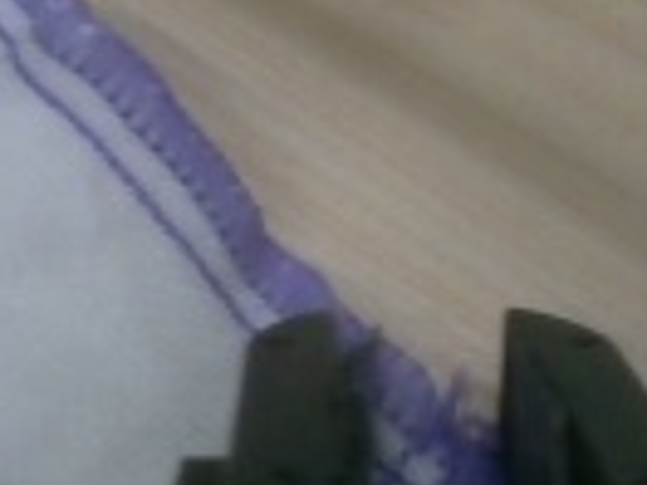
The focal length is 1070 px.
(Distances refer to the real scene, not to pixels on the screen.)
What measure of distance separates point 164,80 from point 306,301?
36 mm

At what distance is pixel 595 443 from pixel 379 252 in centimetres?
5.3

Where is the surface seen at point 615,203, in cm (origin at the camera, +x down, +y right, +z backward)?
(-0.4, 3.4, -12.5)

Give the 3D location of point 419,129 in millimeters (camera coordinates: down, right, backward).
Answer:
(-13, 12, -131)

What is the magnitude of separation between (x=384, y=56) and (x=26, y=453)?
6.5cm

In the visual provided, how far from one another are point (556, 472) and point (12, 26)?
97 millimetres

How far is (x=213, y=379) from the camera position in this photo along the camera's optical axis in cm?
11.9

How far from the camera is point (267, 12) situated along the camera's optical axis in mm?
140

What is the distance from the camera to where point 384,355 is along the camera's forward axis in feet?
0.391

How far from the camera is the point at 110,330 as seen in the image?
123 mm

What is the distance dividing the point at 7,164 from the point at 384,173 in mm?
47

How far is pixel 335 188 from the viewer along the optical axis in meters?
0.129

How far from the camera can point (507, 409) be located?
0.303ft

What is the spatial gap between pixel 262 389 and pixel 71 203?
56mm

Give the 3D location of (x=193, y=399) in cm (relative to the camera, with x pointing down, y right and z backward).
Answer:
(1.8, -1.4, -11.8)

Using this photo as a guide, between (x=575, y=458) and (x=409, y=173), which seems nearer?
(x=575, y=458)

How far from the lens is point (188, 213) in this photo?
0.128 metres

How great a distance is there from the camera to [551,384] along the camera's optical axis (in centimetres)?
8.3

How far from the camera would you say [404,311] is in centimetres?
12.1

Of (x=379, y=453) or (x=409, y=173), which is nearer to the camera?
(x=379, y=453)

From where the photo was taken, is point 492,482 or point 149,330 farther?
point 149,330
